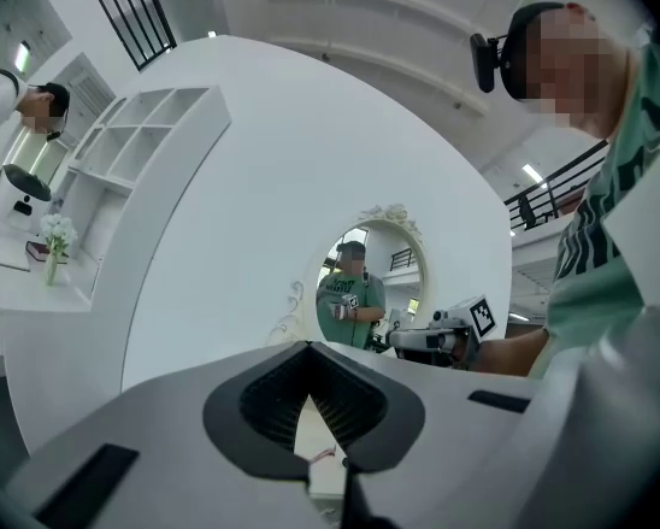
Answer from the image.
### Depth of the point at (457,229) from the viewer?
78.5 centimeters.

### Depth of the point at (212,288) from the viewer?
61.4 centimeters.

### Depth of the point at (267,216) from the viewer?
68.4 centimeters.

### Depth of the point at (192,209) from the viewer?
64.8 centimeters.

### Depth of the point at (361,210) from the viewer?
70.7 centimeters.

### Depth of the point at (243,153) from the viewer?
71.9 centimeters.

